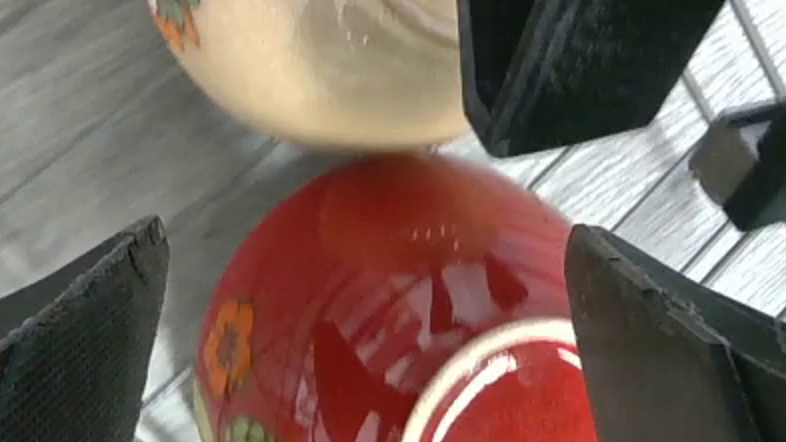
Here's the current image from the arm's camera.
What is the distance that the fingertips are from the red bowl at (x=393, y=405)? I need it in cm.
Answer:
I'd put it at 3.1 cm.
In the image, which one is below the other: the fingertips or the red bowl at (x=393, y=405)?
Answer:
The red bowl at (x=393, y=405) appears below the fingertips in the image.
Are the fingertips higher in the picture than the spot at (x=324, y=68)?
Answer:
No.
